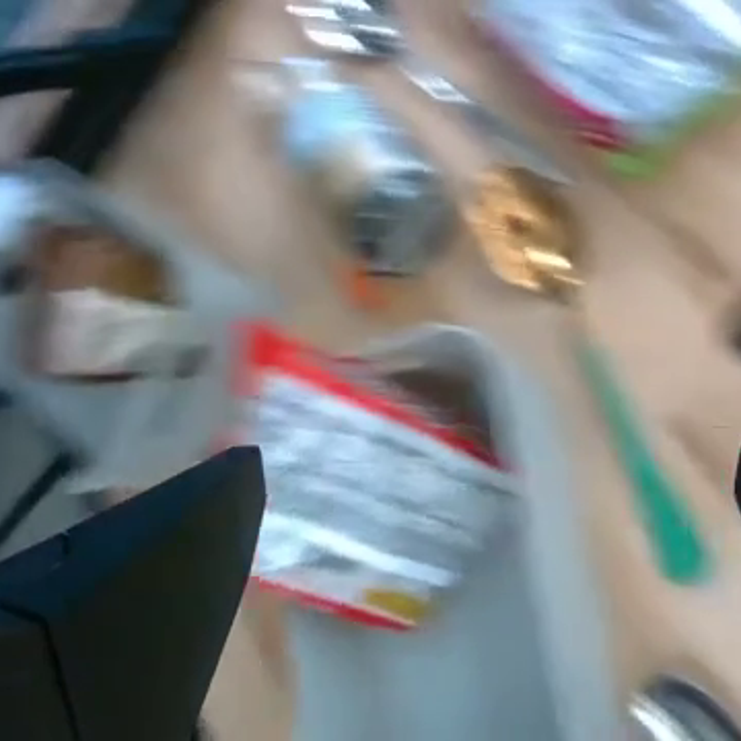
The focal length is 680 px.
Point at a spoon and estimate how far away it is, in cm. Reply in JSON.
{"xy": [519, 215], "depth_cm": 30.6}
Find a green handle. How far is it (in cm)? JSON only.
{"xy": [659, 501], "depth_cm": 28.7}
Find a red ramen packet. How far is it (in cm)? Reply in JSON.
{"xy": [390, 492], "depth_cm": 27.5}
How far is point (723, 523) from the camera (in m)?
0.27
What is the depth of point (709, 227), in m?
0.29
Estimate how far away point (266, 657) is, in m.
0.38
